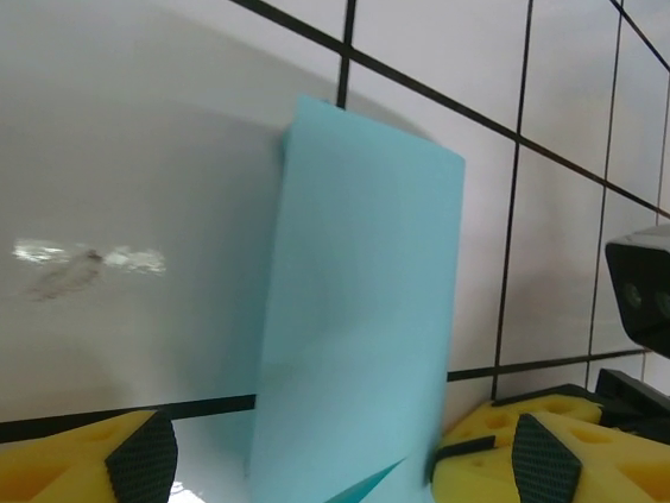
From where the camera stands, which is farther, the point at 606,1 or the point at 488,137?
the point at 606,1

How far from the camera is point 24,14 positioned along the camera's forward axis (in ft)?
0.285

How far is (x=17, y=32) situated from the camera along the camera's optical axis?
0.284ft

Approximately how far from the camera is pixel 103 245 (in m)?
0.097

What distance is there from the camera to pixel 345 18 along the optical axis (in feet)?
0.448

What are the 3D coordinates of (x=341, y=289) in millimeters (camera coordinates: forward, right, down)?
(136, 2, 11)

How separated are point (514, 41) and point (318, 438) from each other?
17.4 cm

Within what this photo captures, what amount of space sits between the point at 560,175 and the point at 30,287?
0.223 meters

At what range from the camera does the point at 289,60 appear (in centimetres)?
12.5

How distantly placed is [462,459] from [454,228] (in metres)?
0.079

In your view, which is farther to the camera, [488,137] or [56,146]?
[488,137]

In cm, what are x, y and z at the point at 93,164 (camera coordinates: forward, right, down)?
(9.5, -4.9, -1.8)

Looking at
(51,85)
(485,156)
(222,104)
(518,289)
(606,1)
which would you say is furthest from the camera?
(606,1)

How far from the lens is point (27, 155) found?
0.088m

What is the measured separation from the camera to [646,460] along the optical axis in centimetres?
6.9

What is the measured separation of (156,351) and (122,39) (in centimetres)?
6.7

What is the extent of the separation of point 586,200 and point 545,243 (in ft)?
0.164

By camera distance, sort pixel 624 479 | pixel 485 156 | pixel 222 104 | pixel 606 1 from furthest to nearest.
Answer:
pixel 606 1 > pixel 485 156 > pixel 222 104 > pixel 624 479

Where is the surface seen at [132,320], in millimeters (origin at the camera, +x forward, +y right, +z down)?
(101, -44, 15)

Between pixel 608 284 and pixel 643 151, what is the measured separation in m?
0.098

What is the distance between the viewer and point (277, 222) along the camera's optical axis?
124 mm

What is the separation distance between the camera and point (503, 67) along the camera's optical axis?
0.628 feet

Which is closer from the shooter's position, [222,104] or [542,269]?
[222,104]
